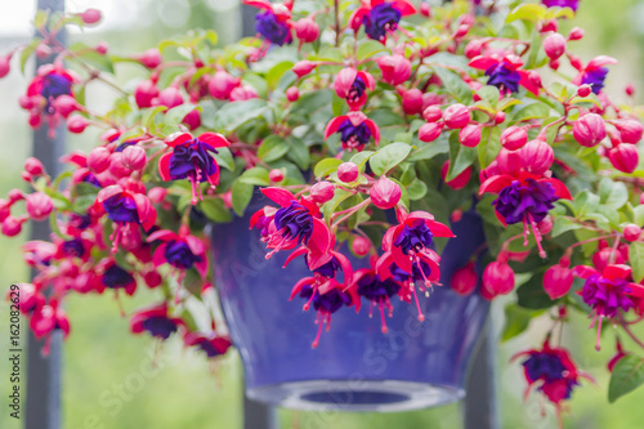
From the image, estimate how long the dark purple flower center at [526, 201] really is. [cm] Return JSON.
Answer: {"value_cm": 4.2}
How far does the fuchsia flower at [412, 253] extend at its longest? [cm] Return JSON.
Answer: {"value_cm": 7.0}
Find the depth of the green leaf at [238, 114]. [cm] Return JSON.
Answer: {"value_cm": 88.9}
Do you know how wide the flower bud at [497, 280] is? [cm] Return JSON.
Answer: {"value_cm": 2.3}
